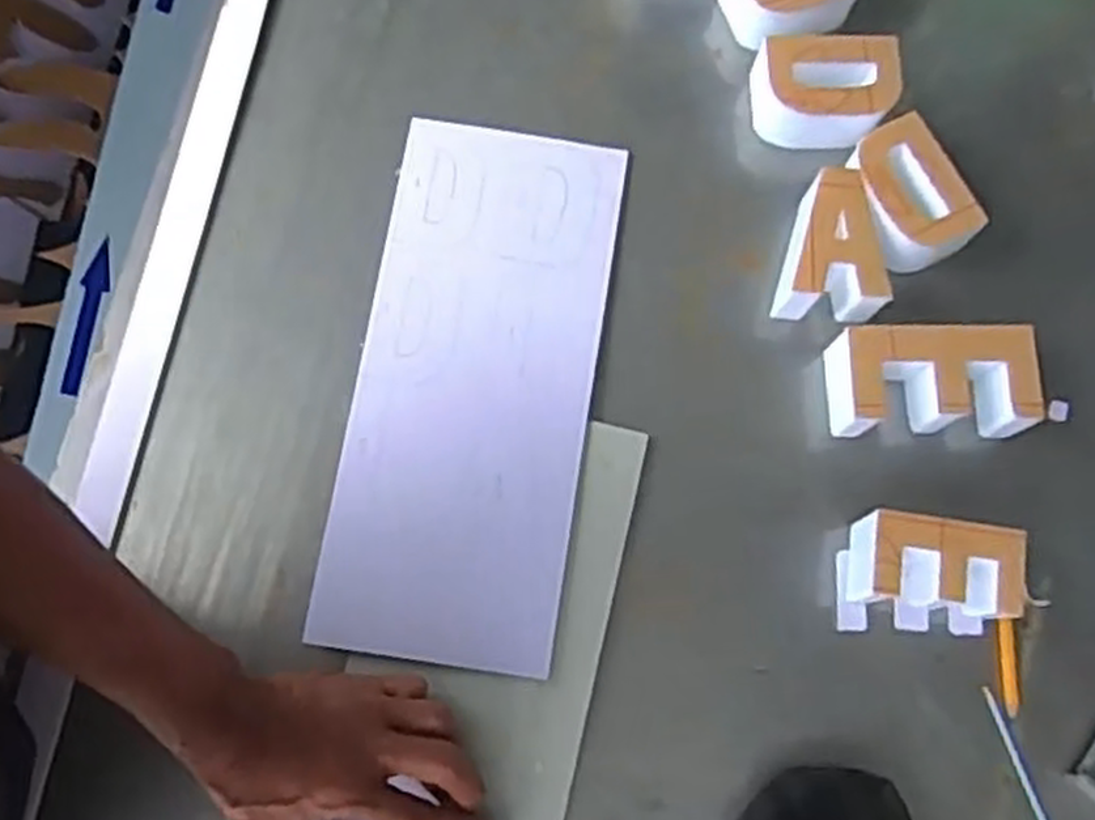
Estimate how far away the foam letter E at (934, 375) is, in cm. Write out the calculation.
Opposite edges: (823, 382), (1043, 382)
Physical span ≈ 13.0 cm
Apparent span = 1043 − 823 = 220 px
Focal length ≈ 1020 px
Distance = focal length × physical span / apparent span = 1020 × 13.0 / 220 = 60.3 cm
